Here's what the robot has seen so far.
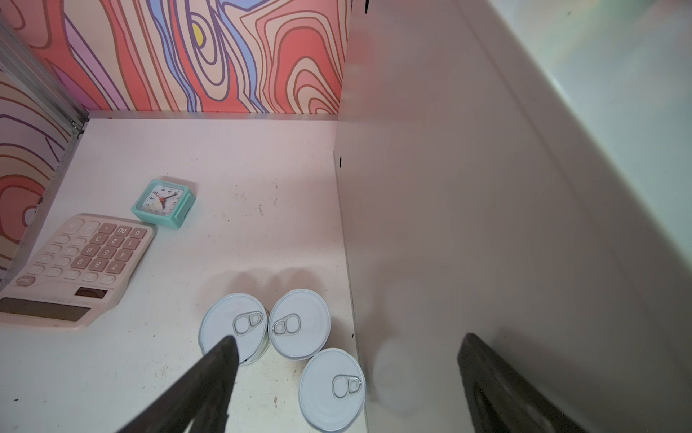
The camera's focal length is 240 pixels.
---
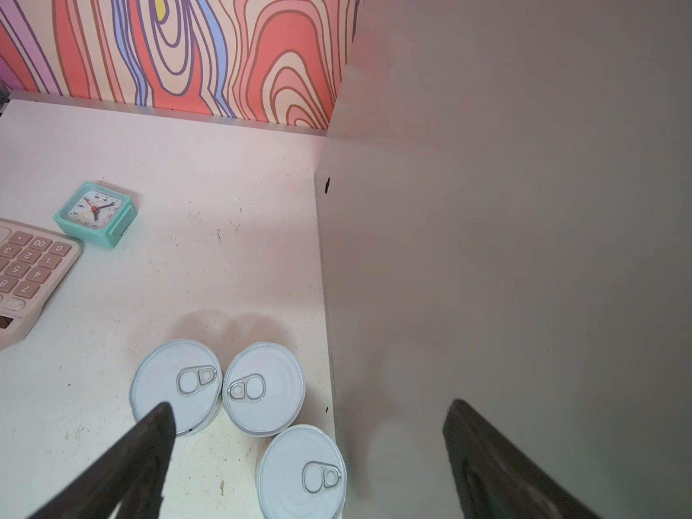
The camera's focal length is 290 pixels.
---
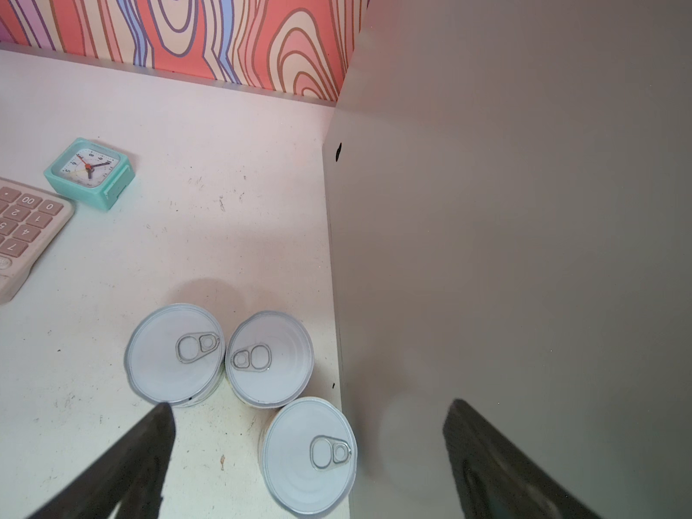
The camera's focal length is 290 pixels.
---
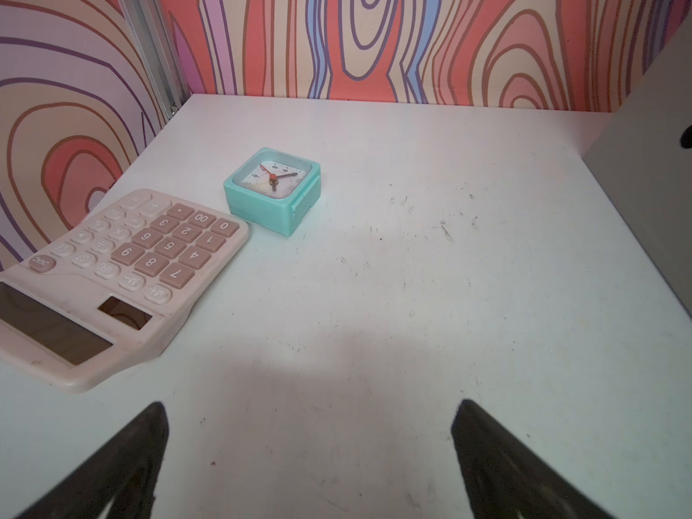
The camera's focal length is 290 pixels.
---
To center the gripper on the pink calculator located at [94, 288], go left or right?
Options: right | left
left
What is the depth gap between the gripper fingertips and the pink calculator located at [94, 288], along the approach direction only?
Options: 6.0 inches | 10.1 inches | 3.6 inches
3.6 inches
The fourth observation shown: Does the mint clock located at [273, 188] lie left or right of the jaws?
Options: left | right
left
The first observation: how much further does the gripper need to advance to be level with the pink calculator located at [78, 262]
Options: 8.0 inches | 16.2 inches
8.0 inches
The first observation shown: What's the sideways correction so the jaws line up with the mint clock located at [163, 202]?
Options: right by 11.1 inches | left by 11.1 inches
left by 11.1 inches
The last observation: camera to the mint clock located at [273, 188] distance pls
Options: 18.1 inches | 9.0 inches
9.0 inches
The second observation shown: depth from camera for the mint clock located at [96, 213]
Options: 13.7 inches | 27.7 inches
13.7 inches
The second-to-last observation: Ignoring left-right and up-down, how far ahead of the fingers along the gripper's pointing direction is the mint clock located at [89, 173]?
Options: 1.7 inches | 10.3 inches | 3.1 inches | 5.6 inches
10.3 inches
